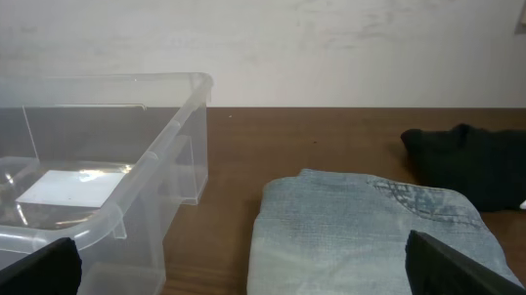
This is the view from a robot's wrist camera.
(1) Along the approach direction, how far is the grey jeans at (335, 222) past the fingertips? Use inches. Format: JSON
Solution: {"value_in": 5.8}
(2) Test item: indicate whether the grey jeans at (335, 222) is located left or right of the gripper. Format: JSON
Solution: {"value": "right"}
